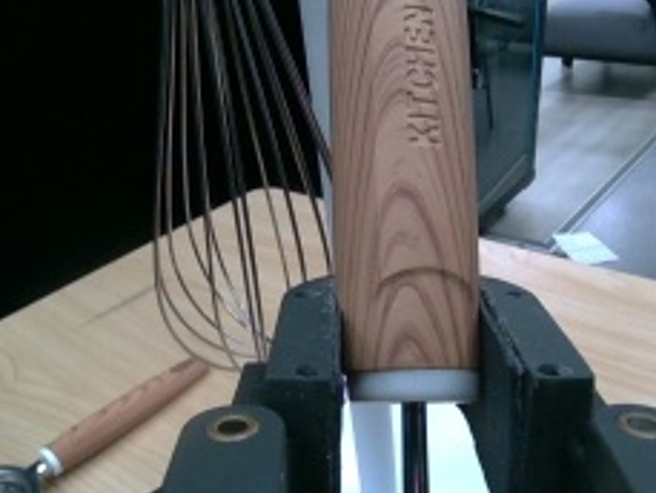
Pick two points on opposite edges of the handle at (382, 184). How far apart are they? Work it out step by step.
Actual size ≈ 2.2 cm
Edge pixels: (332, 185), (472, 183)
Size in the image = sqrt((472 - 332)^2 + (185 - 183)^2) = 140 px
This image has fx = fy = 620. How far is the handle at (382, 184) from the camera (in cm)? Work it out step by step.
Depth = focal length * actual size / size in the image = 620 * 2.2 / 140 = 9.7 cm
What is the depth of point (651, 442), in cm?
6.8
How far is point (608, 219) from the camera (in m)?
2.041
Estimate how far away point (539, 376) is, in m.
0.075
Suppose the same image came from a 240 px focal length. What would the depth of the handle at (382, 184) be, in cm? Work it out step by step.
Depth = focal length * actual size / size in the image = 240 * 2.2 / 140 = 3.8 cm
